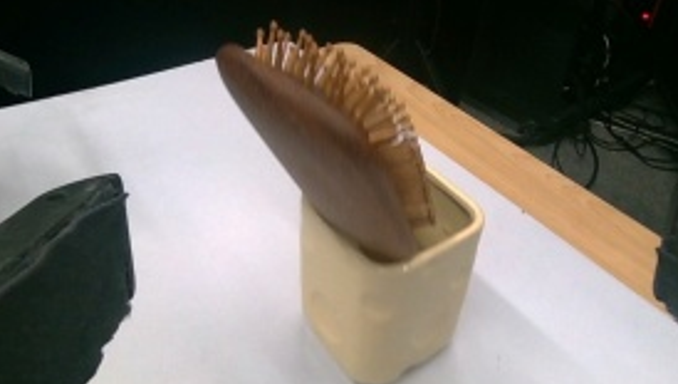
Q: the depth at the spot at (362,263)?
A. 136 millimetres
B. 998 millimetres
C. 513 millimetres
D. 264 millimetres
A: D. 264 millimetres
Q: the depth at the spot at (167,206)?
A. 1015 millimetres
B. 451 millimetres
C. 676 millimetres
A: B. 451 millimetres
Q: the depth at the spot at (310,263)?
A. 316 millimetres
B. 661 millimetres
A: A. 316 millimetres
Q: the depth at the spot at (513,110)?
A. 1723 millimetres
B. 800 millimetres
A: A. 1723 millimetres
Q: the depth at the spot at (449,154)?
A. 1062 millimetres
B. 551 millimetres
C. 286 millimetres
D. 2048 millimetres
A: B. 551 millimetres
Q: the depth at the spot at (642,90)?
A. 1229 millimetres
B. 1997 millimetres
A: B. 1997 millimetres
